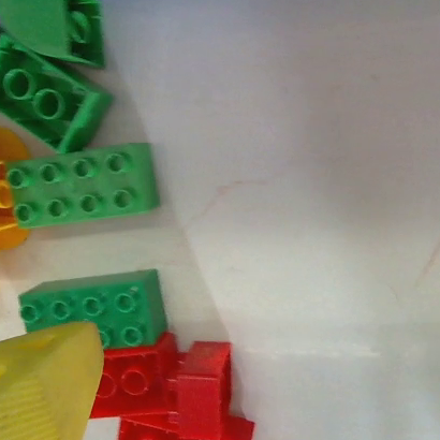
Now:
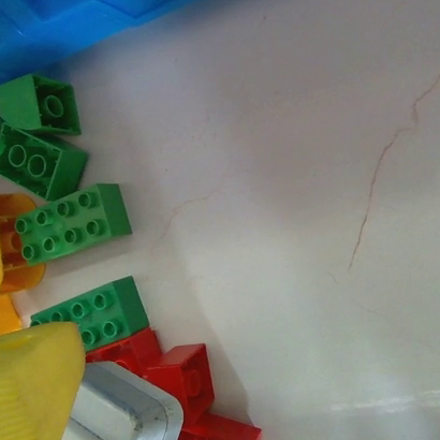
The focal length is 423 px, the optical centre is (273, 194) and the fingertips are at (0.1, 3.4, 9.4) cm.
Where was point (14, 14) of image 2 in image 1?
out of view
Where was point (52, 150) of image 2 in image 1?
[74, 89]
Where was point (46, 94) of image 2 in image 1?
[73, 10]
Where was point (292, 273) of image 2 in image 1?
[347, 282]
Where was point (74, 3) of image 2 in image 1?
out of view
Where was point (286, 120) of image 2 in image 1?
[377, 113]
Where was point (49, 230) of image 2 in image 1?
[58, 190]
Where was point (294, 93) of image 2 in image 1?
[393, 84]
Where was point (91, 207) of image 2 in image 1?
[123, 173]
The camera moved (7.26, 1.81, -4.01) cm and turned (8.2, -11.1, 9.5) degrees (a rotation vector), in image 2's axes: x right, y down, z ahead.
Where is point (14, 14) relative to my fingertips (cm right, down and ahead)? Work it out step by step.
In image 1: out of view, so can't triangulate
Depth by eye ≈ 19.4 cm
Right of the camera ≈ -12.1 cm
Down from the camera ≈ -8.4 cm
From the fingertips = (right, down, depth) - fingertips = (-12.1, -8.4, 19.4) - (0.1, 3.4, 9.4) = (-12.2, -11.8, 10.0) cm
Is that point where the fingertips would close? no
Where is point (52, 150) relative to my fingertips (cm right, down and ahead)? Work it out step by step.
In image 1: (74, 89)
Lens distortion: small
With the camera's turn undone = (74, 89) rotated by (-8.2, 11.1, -9.5) degrees = (161, 181)
Disparity in x = 161 - 52 = 109 px
Pixels from centre = 161 - 273 = -112 px
Depth = (focal length · move right - pixels from centre · move ahead) / disparity = (423 · 7.26 - (-112) · (-4.01)) / 109 = (3070.98 - 449.12) / 109 = 2621.86 / 109 = 24.1 cm
Right of the camera ≈ -12.8 cm
Down from the camera ≈ -2.5 cm
From the fingertips = (right, down, depth) - fingertips = (-12.8, -2.5, 24.1) - (0.1, 3.4, 9.4) = (-12.9, -5.9, 14.7) cm
Is that point where the fingertips would close? no
